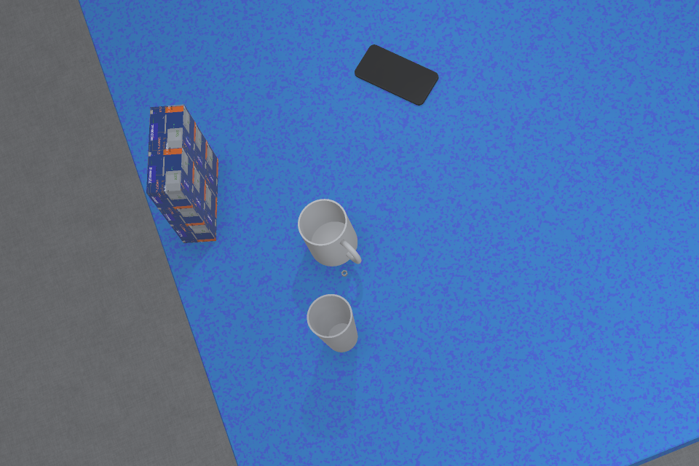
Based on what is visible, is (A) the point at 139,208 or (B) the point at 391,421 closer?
(B) the point at 391,421

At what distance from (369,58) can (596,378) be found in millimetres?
721

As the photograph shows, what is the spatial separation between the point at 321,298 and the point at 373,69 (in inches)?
18.98

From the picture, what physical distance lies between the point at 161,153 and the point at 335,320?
405 mm

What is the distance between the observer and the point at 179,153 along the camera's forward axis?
2.985 m

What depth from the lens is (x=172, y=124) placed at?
3007 millimetres

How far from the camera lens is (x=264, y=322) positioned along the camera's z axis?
310.0cm

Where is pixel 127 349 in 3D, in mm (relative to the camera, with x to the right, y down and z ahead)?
(-508, 267, 4124)

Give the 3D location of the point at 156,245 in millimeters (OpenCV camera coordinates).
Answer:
(-448, 28, 4207)

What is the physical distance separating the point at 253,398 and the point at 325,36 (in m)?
0.687

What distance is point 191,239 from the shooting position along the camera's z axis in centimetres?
316.4

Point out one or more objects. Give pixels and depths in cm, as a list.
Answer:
- box (182, 174): 297.6 cm
- mug (328, 233): 313.5 cm

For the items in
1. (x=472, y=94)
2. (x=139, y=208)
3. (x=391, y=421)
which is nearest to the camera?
(x=391, y=421)

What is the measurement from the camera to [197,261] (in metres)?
3.165

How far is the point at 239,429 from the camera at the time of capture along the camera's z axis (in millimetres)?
3038

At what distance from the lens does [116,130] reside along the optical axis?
4.338 metres

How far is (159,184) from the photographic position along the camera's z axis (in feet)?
9.747
